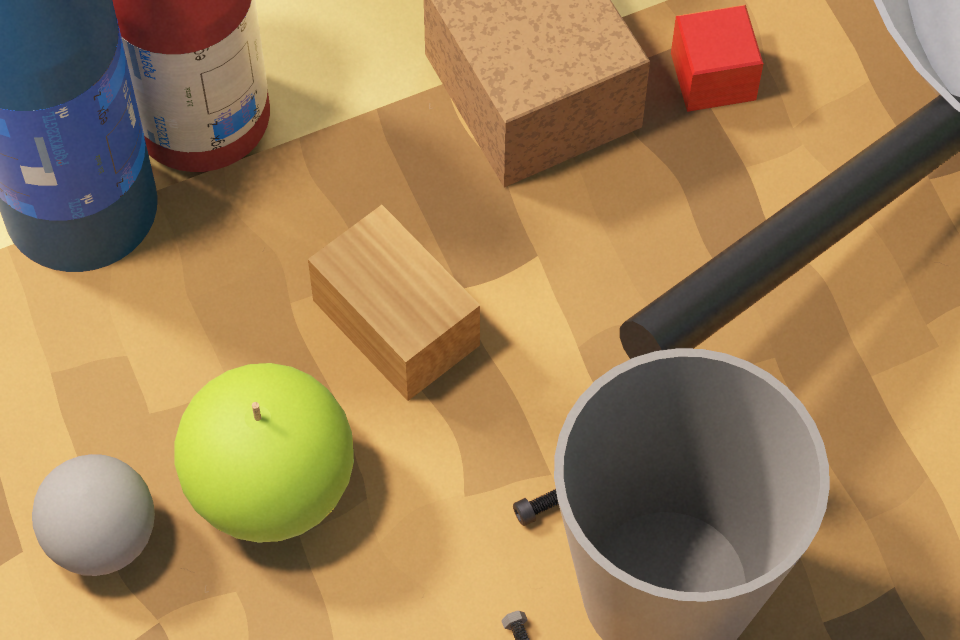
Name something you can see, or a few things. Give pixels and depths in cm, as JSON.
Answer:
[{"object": "cube", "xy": [716, 58], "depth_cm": 91.2}, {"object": "block", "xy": [395, 302], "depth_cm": 85.8}]

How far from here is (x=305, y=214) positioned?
0.913 m

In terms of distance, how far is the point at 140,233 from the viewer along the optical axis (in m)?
0.902

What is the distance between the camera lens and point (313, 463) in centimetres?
81.0

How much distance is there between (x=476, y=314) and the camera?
862 millimetres

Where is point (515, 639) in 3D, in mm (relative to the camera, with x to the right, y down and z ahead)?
(13, 113, 829)

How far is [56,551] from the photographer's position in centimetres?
81.7

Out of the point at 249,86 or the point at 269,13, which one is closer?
the point at 249,86

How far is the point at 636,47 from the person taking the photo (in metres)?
0.890

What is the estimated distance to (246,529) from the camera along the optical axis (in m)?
0.816

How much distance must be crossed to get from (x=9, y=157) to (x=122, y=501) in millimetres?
128

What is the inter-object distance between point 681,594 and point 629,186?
233mm

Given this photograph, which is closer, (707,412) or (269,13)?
(707,412)

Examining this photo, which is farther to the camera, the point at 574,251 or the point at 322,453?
the point at 574,251

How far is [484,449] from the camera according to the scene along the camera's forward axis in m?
0.867

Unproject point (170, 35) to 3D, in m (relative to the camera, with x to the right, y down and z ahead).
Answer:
(-0.110, -0.101, 0.837)

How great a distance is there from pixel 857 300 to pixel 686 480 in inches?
4.53

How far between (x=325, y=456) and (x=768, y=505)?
0.503 feet
